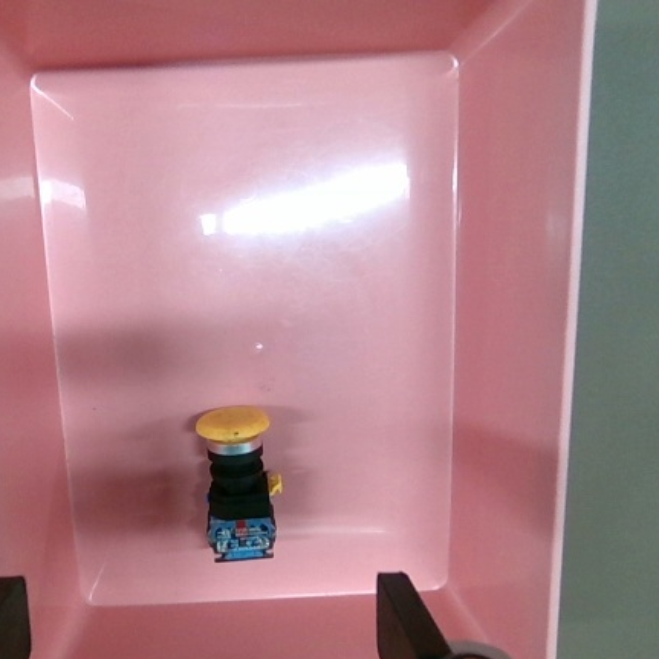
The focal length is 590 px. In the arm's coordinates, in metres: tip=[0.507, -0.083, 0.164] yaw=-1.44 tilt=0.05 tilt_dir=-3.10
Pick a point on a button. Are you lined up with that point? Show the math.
Button: at (234, 486)
Going straight down, the gripper lands at: (218, 443)
Offset right in the picture ≈ 0.008 m
Offset up in the picture ≈ -0.025 m
Picture right, in the arm's axes = (cos(yaw), sin(yaw)) = (cos(-1.44), sin(-1.44)) = (0.130, -0.991)
Picture up, in the arm's axes = (-sin(yaw), cos(yaw)) = (0.991, 0.130)
Move = offset right × picture right + offset up × picture up = 0.008 × (0.130, -0.991) + (-0.025) × (0.991, 0.130) = (-0.024, -0.011) m
Target = tip + move = (0.507, -0.083) + (-0.024, -0.011) = (0.483, -0.094) m
Length of the move = √((-0.024)² + (-0.011)²) = 0.026 m
Lined up (within 0.02 m)? 0.026 ≥ 0.02, so no
